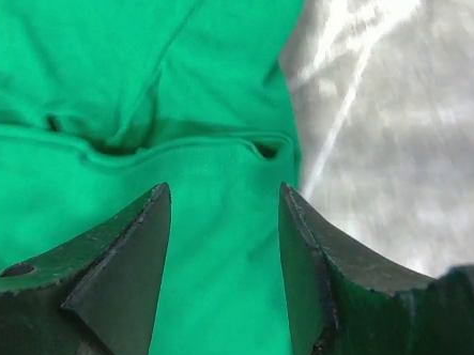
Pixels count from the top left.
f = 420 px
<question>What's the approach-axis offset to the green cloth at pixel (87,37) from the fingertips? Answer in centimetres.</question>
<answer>10.3cm</answer>
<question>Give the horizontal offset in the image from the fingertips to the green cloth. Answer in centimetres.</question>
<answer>left by 7.5cm</answer>
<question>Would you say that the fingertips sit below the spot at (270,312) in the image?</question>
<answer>no</answer>
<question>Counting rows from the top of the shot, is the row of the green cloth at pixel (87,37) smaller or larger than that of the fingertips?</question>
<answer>smaller</answer>
